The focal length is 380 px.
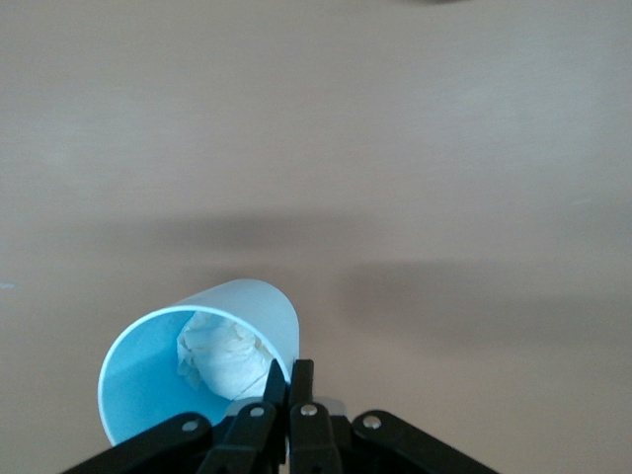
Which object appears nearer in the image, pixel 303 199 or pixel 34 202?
pixel 303 199

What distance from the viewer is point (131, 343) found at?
16.4 cm

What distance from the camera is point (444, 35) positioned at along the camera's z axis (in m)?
0.272

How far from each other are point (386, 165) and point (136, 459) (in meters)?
0.248

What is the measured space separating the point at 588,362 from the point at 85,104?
18.11 inches

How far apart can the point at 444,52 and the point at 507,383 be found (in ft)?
0.866

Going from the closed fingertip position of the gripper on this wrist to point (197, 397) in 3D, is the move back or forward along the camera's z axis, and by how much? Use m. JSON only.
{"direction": "forward", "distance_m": 0.036}

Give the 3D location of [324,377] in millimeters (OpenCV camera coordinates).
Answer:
(5, 121, 332)

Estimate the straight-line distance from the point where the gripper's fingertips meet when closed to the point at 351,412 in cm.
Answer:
19.6

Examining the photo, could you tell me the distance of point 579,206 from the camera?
0.281 m

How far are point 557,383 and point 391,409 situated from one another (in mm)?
135

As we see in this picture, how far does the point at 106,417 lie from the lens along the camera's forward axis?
0.492ft

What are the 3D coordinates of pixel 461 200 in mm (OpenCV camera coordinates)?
(109, -29, 291)

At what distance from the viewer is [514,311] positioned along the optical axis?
0.300 meters

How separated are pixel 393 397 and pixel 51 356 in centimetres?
32.1

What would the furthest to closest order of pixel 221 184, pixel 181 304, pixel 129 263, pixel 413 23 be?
pixel 129 263
pixel 221 184
pixel 413 23
pixel 181 304

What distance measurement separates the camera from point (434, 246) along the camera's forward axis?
0.300m

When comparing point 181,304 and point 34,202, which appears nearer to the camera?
point 181,304

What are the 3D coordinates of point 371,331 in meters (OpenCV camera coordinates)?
(0.045, 0.077, 0.319)

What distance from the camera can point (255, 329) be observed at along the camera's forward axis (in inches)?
5.76

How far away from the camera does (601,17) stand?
0.846 ft

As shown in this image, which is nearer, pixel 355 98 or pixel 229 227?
pixel 355 98

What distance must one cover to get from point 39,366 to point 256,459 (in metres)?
0.380

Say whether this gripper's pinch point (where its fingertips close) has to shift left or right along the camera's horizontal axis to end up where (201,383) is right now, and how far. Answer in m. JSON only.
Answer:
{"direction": "left", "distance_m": 0.053}

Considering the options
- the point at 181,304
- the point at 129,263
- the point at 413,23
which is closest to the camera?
the point at 181,304

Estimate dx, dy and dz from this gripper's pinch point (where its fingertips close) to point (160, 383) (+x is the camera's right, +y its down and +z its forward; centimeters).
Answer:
(-6.6, 1.1, 2.1)

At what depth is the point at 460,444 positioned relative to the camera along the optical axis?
32.5 cm
